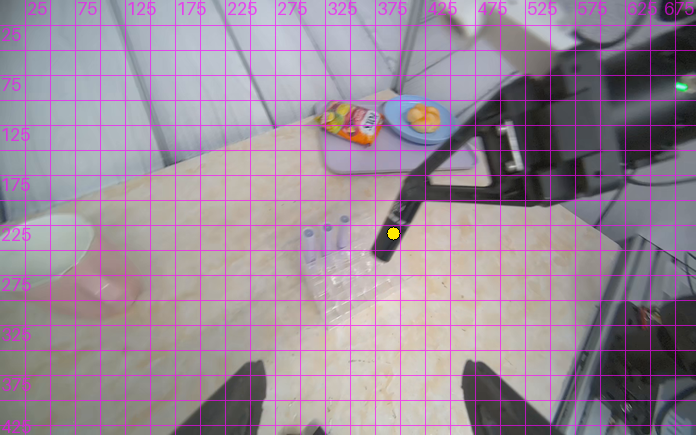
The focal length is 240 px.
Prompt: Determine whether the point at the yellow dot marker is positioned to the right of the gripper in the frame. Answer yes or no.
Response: yes

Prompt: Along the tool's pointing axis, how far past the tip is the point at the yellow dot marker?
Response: 10.1 centimeters

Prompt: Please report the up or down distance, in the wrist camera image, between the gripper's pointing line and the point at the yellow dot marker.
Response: up 0.3 centimeters

